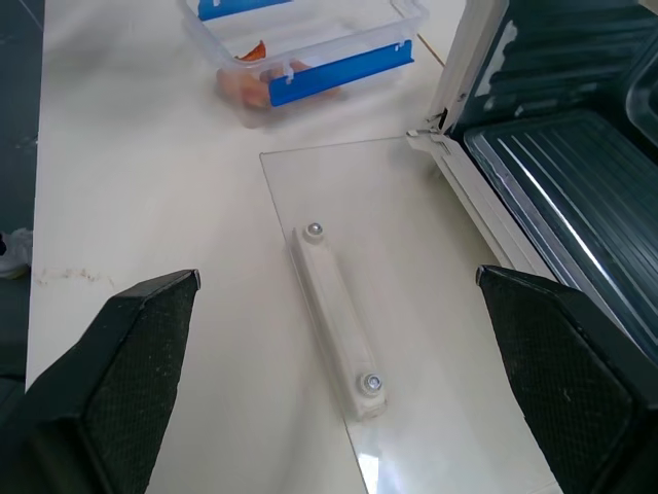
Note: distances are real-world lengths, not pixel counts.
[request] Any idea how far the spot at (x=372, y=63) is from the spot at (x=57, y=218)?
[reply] Roughly 27.3 centimeters
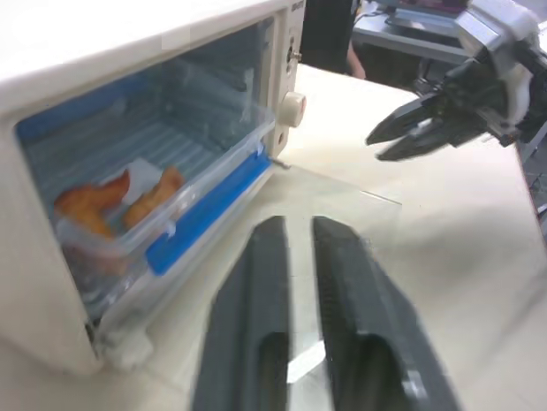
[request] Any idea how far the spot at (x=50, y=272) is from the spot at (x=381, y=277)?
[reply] Roughly 14.2 centimeters
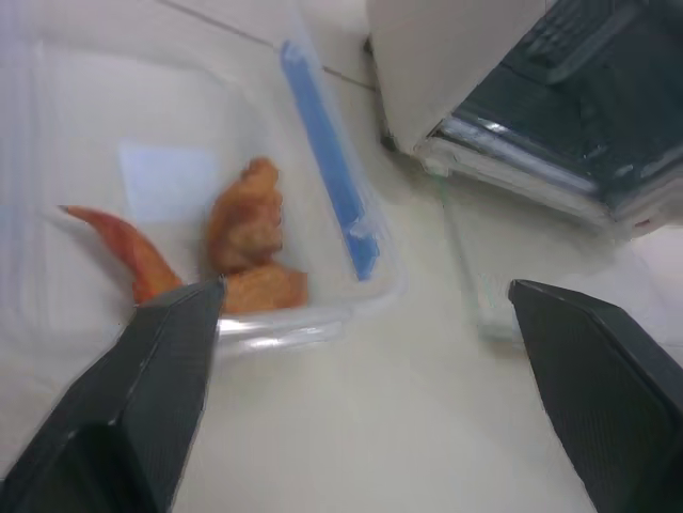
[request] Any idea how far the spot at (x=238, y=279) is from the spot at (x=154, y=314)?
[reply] Roughly 11.0 centimeters
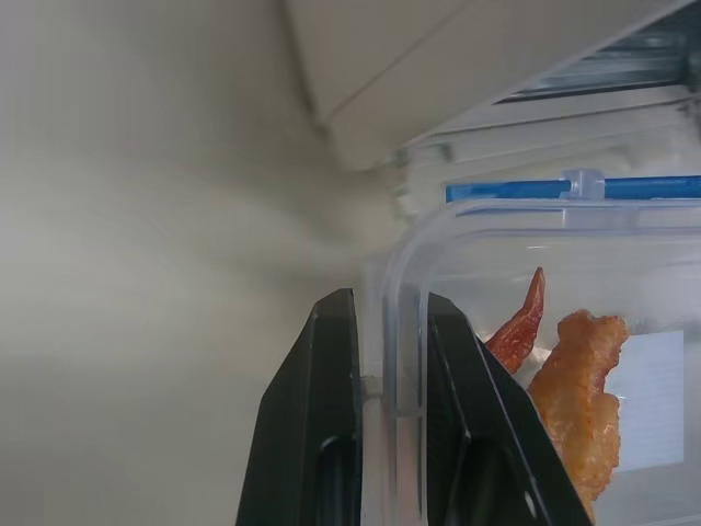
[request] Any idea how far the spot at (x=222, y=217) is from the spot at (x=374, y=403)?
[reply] Roughly 8.4 centimeters
